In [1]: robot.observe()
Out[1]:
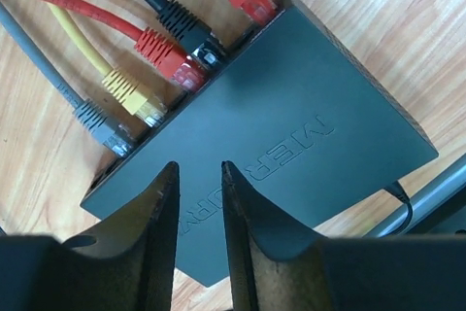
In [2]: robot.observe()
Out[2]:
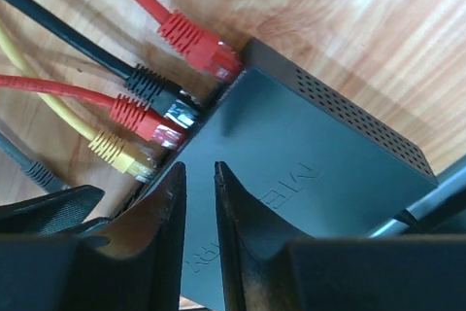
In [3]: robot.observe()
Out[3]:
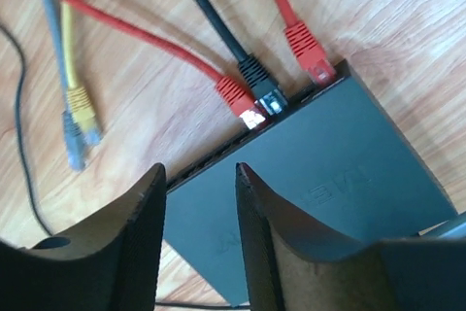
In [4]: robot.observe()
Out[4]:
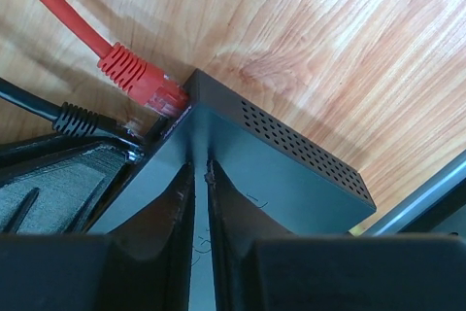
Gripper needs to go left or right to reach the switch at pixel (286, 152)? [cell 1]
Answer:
right
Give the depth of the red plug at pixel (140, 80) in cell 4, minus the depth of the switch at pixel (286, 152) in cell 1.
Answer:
-4.1 centimeters
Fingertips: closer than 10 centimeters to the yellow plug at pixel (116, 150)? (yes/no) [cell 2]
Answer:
yes
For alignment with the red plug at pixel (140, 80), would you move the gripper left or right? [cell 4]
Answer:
left
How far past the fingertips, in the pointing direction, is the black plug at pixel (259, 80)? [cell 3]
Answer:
6.3 centimeters
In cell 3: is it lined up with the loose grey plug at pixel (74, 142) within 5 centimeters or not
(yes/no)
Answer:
no
